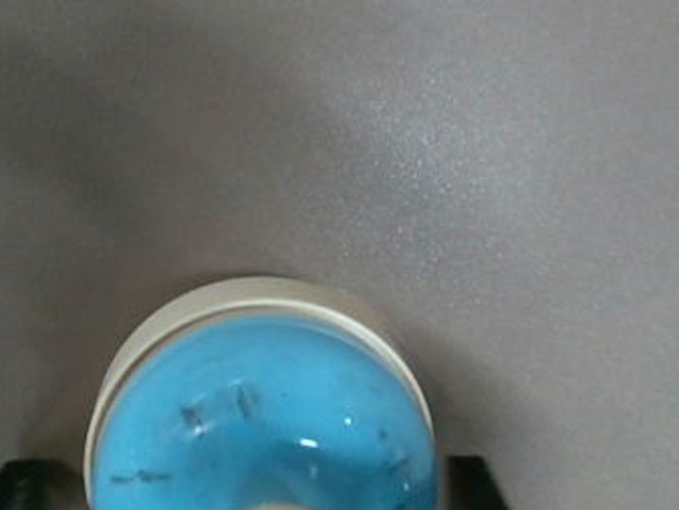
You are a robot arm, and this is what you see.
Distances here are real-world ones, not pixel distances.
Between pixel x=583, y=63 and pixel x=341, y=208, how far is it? Straight line: 5.3 centimeters.
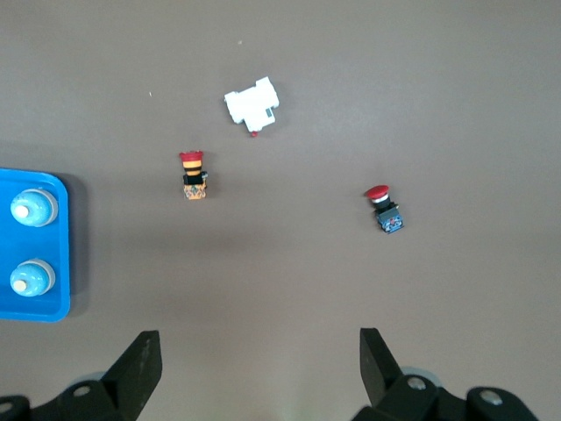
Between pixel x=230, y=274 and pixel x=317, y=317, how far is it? Straight line: 18.1 centimeters.
